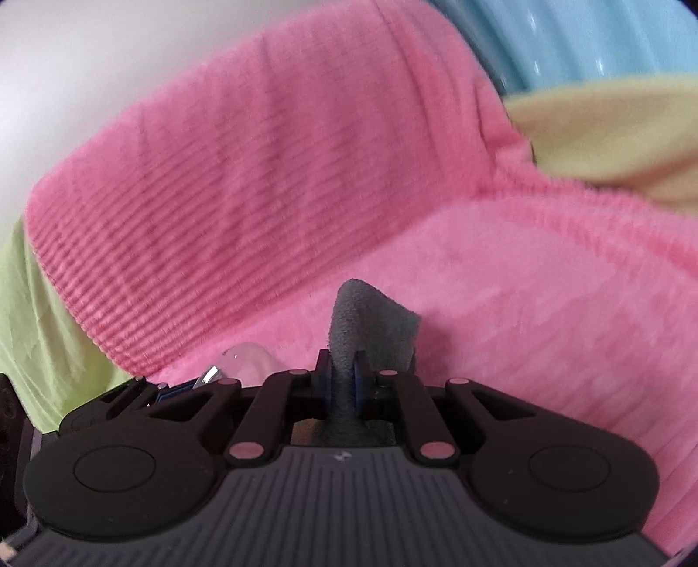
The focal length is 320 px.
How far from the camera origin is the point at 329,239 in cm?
46.7

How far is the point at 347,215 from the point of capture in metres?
0.461

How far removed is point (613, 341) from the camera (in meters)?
0.147

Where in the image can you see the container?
(244, 360)

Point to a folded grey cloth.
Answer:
(371,318)

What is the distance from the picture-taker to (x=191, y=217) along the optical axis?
41.4 centimetres

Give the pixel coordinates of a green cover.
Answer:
[26,314]

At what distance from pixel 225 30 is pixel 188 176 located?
1.417ft

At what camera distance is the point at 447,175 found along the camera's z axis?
48.2 cm

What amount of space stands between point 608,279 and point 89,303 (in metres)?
0.670

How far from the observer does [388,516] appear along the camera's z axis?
0.041 metres

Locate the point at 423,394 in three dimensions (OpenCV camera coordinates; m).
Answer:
(0.020, 0.029, 0.083)

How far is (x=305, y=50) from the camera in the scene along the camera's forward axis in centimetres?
36.7

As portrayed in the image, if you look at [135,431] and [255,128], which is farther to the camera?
[255,128]

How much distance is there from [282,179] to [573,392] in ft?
1.336

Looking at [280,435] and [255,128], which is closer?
[280,435]

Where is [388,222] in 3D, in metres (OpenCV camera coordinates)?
(0.060, -0.096, 0.486)

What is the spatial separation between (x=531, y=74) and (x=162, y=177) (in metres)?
0.602

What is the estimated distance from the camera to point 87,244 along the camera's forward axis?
0.391 metres

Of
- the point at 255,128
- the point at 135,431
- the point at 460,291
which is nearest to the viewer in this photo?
the point at 135,431
